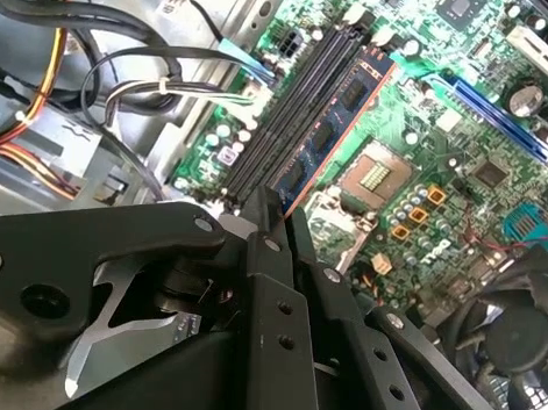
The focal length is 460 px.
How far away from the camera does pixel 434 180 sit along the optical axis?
33.0 cm

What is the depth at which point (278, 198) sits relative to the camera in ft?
0.503

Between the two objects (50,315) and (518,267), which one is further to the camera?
(518,267)

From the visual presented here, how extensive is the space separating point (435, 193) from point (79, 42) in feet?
0.815

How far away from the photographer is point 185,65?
296 millimetres

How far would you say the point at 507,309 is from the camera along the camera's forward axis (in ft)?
0.963

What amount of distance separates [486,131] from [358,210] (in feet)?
0.325

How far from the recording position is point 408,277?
37.1 centimetres

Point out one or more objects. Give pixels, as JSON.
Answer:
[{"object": "ram", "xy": [333, 128]}]

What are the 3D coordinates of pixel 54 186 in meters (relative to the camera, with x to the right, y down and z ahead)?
(-0.150, -0.013, 0.308)

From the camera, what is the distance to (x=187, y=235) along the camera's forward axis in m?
0.104

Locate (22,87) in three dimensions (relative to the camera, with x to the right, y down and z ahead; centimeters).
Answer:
(-13.6, -6.3, 24.5)

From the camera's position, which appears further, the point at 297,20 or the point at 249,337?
the point at 297,20

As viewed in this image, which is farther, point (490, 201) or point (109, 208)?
point (490, 201)

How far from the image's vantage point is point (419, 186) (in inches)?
13.01

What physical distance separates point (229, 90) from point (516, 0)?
6.81 inches

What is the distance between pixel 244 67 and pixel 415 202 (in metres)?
0.153

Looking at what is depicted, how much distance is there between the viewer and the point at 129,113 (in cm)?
30.8
